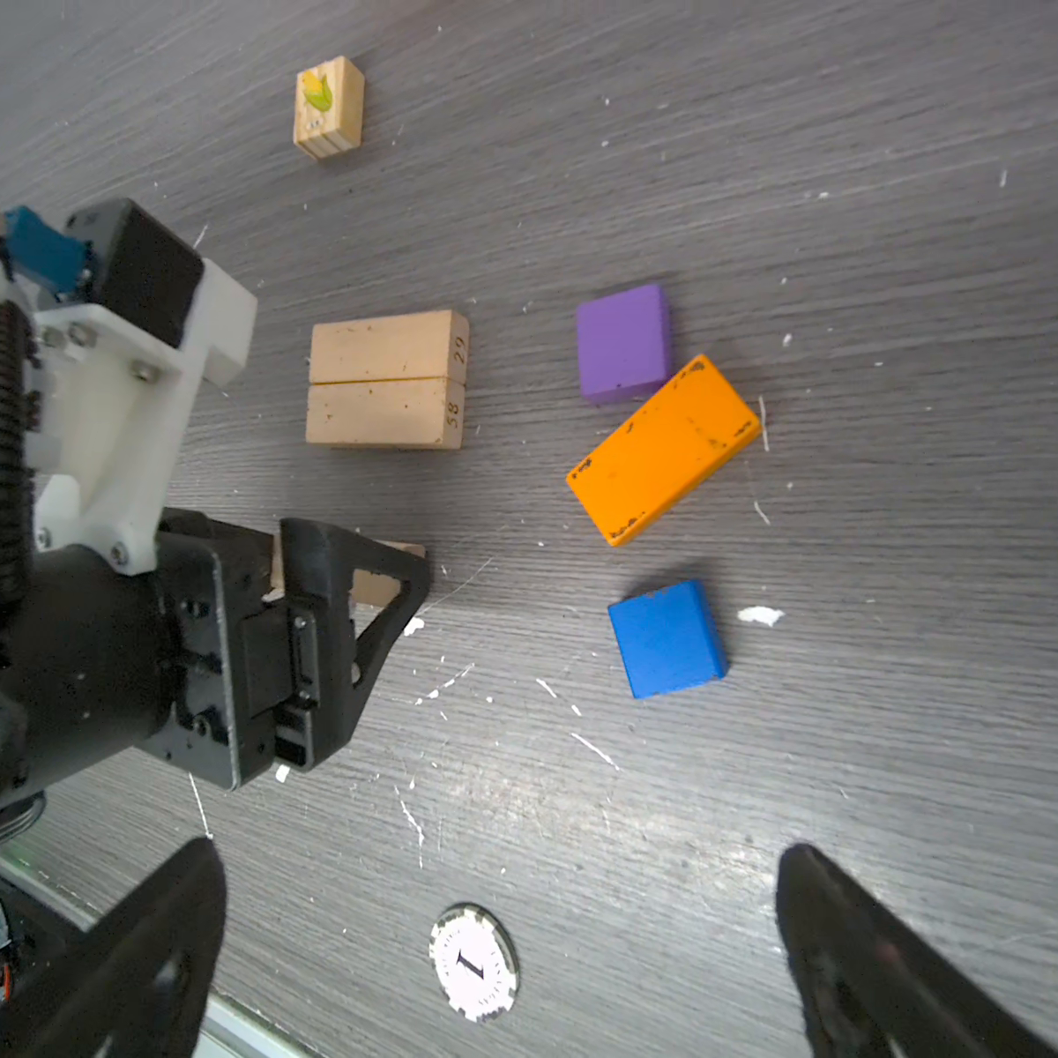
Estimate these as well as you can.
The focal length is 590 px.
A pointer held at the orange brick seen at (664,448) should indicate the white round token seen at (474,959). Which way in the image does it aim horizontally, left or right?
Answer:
left
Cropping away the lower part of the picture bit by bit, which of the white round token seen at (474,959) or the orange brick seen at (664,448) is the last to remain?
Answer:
the orange brick
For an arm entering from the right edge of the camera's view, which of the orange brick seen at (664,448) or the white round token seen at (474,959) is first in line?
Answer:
the orange brick
